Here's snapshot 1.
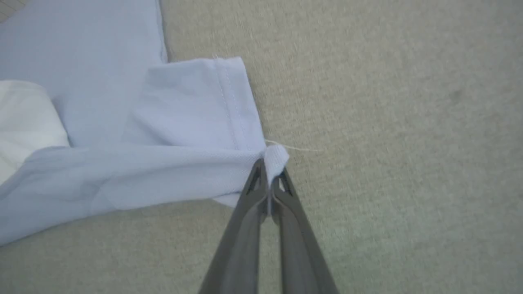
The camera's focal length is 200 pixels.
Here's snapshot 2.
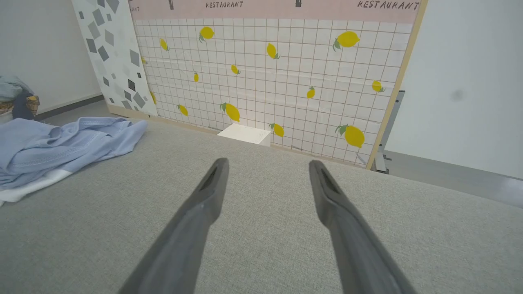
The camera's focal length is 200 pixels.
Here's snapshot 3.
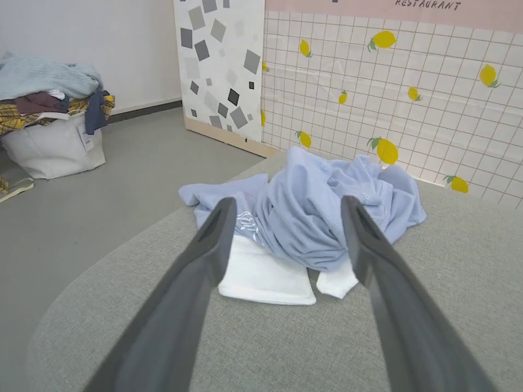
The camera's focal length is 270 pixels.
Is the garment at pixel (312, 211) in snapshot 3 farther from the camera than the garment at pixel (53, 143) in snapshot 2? No.
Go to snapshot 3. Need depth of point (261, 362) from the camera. ~0.206 meters.
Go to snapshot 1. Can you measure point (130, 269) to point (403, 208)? ~0.190 meters.
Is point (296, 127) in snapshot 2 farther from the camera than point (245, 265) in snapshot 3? Yes.
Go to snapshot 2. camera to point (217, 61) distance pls ~0.937 meters.
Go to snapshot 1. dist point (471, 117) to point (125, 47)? ~0.266 meters.
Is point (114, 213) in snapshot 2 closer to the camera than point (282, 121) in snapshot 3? Yes.
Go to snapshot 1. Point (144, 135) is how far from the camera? ~0.149 meters.
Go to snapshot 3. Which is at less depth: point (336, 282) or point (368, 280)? Point (368, 280).
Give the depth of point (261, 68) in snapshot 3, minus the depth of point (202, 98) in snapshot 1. 0.944 meters.
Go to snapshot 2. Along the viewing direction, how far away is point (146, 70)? ~1.149 meters.
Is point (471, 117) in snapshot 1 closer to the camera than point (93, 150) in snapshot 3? Yes.
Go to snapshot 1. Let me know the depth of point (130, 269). ~0.140 meters.
